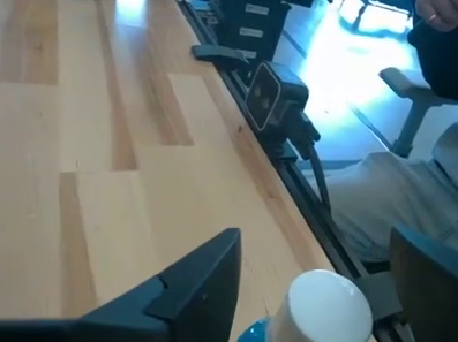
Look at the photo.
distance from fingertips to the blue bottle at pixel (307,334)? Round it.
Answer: Roughly 0.03m.
